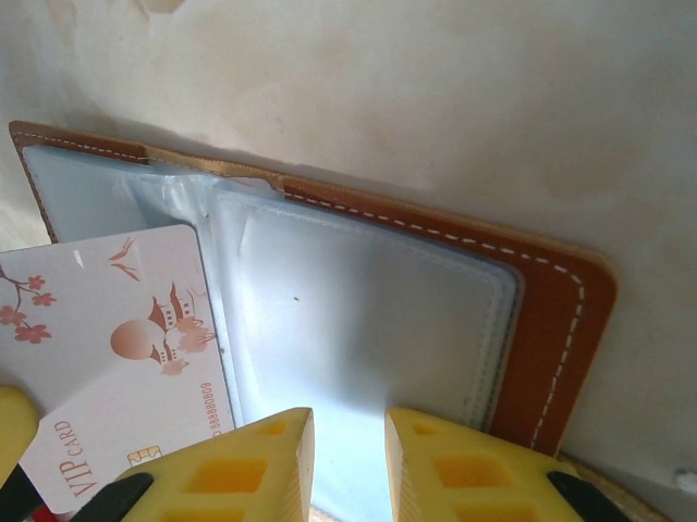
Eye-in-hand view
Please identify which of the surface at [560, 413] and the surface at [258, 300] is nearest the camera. the surface at [560, 413]
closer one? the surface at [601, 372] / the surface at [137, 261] the surface at [601, 372]
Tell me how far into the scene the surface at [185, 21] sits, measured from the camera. approximately 82 millimeters
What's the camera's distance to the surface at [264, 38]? approximately 74 millimeters
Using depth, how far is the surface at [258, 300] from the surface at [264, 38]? approximately 53 millimeters
